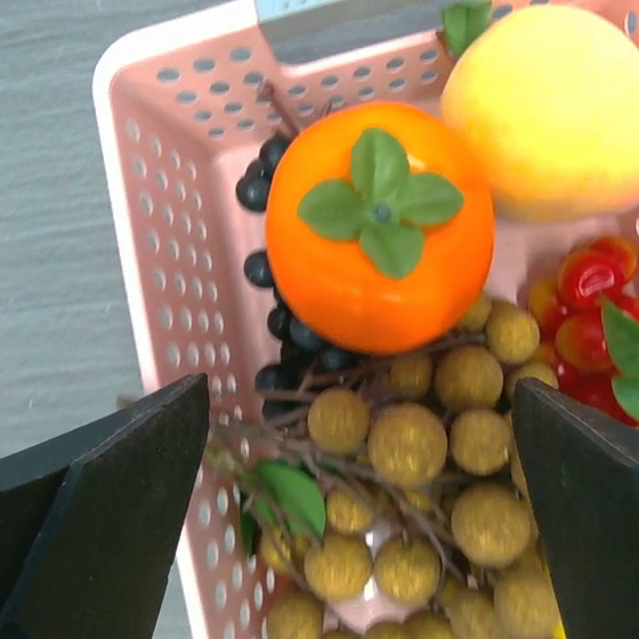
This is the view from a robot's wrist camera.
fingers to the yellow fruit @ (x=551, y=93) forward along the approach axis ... 0.089 m
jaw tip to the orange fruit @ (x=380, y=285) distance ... 0.033 m
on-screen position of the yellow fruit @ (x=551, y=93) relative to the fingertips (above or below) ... Above
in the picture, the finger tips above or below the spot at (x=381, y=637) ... Above
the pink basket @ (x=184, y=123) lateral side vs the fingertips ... Left
